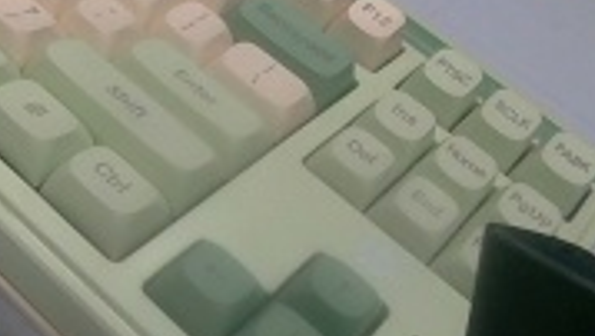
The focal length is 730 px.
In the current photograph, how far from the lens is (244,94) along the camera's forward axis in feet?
0.599

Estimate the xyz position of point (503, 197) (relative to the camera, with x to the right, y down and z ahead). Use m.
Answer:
(0.049, 0.008, 0.185)

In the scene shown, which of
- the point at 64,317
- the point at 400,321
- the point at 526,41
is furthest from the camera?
the point at 526,41

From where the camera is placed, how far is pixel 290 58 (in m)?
0.194

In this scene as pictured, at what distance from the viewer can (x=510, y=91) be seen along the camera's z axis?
211 millimetres

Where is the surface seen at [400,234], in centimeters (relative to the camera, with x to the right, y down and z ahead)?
(2.3, 1.6, 17.3)

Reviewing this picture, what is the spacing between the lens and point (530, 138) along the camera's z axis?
20.6cm

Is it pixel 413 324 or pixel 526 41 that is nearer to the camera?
pixel 413 324

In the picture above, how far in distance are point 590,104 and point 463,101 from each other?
0.448 feet

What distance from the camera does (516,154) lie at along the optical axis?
0.204 meters

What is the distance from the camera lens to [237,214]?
0.160 meters

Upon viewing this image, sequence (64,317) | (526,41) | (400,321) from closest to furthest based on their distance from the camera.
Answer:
(64,317) < (400,321) < (526,41)

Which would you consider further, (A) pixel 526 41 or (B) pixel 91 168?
(A) pixel 526 41

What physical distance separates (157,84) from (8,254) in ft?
0.179

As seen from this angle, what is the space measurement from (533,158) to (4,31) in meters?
0.138

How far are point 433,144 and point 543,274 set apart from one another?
0.364ft

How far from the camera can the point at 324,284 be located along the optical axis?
0.149 meters

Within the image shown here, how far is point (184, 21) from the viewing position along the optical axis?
7.44 inches

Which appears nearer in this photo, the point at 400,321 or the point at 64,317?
the point at 64,317

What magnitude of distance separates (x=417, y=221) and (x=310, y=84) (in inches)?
1.84

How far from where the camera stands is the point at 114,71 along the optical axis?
0.167 m

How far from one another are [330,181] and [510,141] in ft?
0.177

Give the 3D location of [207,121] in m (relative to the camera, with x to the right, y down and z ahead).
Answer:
(-0.021, -0.011, 0.167)
